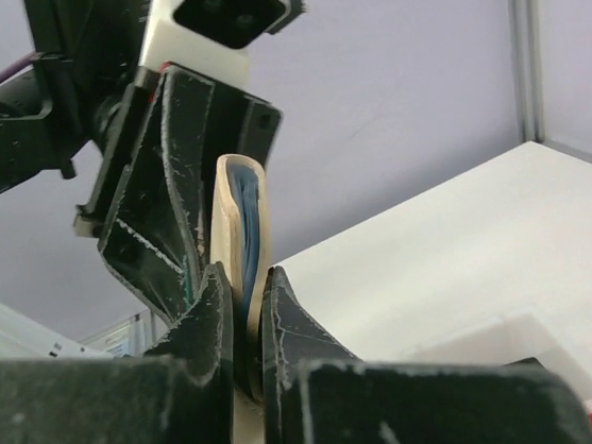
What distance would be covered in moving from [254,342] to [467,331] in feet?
1.43

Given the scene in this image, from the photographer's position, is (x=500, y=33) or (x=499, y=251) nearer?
(x=499, y=251)

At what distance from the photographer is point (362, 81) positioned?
74.9 cm

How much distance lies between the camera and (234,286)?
0.12m

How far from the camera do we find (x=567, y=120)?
0.81 metres

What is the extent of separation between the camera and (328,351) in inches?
3.17

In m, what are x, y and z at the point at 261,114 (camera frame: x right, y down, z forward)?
(-0.017, -0.052, 0.222)

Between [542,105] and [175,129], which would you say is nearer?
[175,129]

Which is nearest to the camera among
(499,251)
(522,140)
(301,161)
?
(499,251)

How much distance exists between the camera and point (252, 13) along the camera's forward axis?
0.20m

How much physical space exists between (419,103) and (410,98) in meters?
0.02

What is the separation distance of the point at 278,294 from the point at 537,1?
82.3 cm

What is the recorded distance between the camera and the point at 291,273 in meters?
0.77

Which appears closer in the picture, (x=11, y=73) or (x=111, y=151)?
(x=111, y=151)

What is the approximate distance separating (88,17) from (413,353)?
415mm

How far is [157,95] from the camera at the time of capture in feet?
0.66

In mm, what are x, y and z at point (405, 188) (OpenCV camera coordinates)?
(200, -62, 870)

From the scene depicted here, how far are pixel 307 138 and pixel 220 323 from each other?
0.69m

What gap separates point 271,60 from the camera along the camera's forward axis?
68.8cm

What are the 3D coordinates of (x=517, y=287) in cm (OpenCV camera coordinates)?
(27.6, 8.2, 60.1)

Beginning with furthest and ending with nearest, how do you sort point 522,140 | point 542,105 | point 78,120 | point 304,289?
point 522,140
point 542,105
point 304,289
point 78,120

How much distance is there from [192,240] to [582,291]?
0.54m

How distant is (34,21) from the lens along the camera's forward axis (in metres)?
0.25
